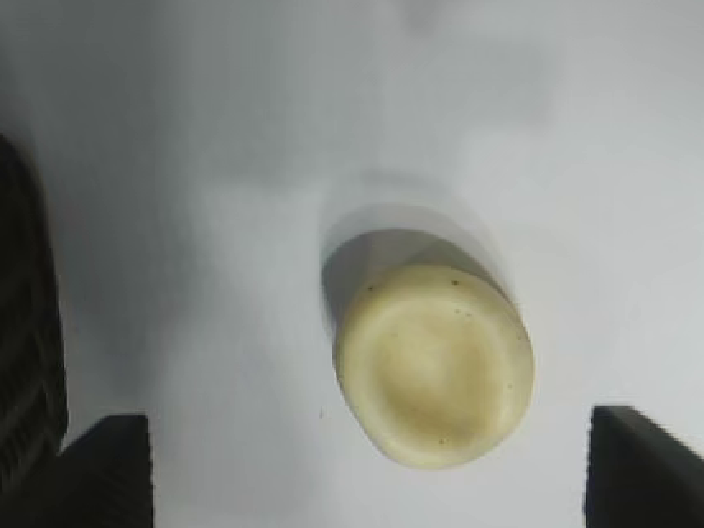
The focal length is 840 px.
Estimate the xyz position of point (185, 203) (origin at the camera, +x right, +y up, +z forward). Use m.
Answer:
(-0.054, 0.020, 0.270)

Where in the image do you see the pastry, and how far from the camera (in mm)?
(436, 367), 242 mm

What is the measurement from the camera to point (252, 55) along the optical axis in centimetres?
25.2

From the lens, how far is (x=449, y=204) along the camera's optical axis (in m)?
0.251

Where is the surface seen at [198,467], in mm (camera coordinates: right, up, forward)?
(-54, -72, 298)

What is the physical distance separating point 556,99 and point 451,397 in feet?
0.293

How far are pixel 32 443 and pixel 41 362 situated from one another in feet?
0.085

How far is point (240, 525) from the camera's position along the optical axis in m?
0.301

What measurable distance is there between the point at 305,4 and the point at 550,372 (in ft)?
0.435

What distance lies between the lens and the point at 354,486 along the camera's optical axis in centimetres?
28.6

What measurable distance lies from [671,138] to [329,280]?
10.8cm

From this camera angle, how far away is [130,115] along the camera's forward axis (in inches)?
10.48

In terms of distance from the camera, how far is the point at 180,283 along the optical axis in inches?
10.98

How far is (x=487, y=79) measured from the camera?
0.784 feet

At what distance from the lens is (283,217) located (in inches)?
10.40
